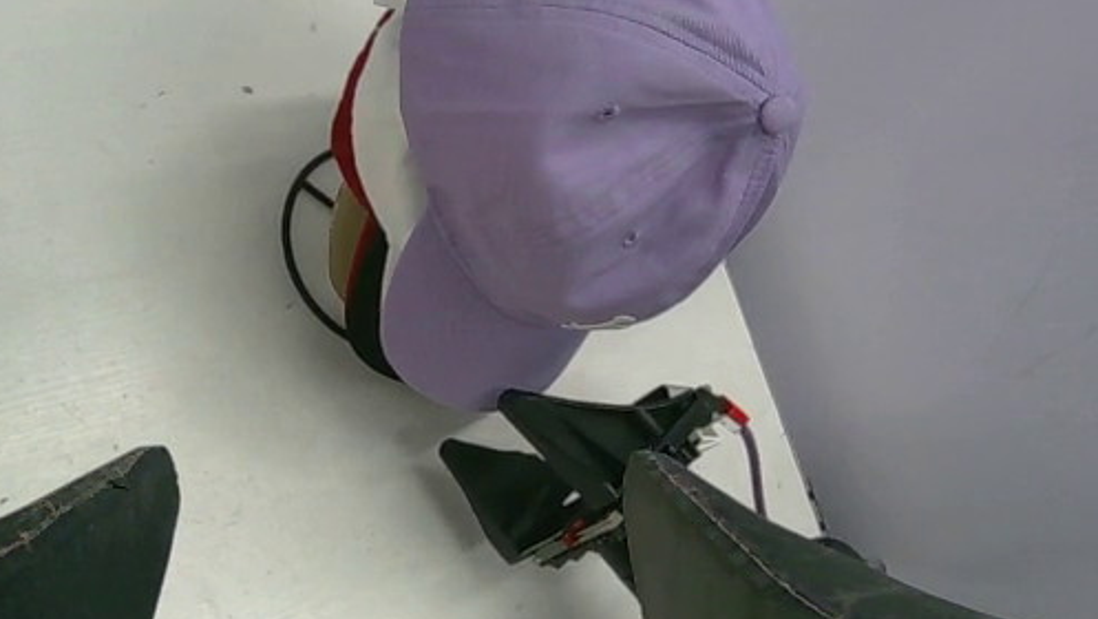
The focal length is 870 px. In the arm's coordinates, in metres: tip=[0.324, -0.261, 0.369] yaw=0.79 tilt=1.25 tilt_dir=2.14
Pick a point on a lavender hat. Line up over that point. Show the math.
Lavender hat: pixel (604, 98)
Spot straight below the gripper: (36, 576)
Gap right in the image ≈ 0.125 m
Gap up in the image ≈ 0.161 m
Image right, in the arm's axes = (cos(yaw), sin(yaw)) = (cos(0.79), sin(0.79)) = (0.704, 0.710)
Image up, in the arm's axes = (-sin(yaw), cos(yaw)) = (-0.710, 0.704)
Move = gap right * image right + gap up * image up = 0.125 * (0.704, 0.710) + 0.161 * (-0.710, 0.704) = (-0.026, 0.202) m
Target = tip + move = (0.324, -0.261) + (-0.026, 0.202) = (0.298, -0.059) m
Length of the move = sqrt((-0.026)^2 + 0.202^2) = 0.204 m
Lined up before the move (within 0.02 m)? 0.204 >= 0.02, so no
